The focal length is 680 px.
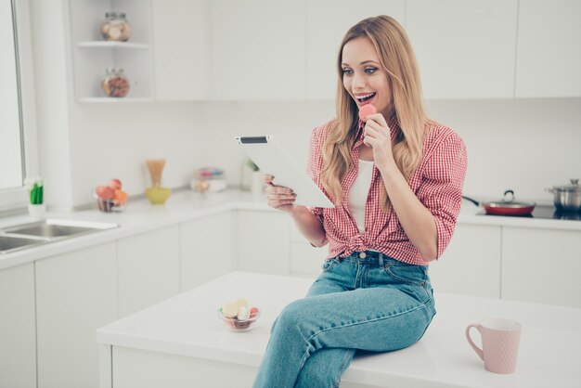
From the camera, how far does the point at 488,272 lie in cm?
327

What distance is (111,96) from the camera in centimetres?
337

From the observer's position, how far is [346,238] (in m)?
1.78

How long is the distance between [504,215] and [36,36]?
2390mm

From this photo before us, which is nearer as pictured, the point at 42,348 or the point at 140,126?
the point at 42,348

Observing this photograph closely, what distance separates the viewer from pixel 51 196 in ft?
11.0

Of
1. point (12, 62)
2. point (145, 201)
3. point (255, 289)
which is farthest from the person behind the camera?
point (145, 201)

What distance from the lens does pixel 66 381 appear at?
8.75 ft

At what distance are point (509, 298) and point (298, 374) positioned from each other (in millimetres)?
2126

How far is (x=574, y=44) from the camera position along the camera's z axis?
3.21 m

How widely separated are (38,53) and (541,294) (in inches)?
104

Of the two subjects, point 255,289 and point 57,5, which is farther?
point 57,5

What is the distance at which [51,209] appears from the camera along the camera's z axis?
3373 millimetres

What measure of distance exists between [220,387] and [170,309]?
321mm

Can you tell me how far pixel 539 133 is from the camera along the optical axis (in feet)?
11.9

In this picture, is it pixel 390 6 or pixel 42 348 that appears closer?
pixel 42 348

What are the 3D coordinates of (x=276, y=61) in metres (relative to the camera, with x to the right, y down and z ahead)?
(-0.08, -0.74, 3.82)

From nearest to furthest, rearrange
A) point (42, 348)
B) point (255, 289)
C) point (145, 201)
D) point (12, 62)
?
point (255, 289), point (42, 348), point (12, 62), point (145, 201)

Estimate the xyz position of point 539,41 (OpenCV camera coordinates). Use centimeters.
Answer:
(119, -73, 327)

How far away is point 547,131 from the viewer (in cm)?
361

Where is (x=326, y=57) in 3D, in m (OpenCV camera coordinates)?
(0.19, -0.74, 3.68)

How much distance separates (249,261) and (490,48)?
5.60 ft

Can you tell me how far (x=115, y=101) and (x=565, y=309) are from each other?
2.28 meters
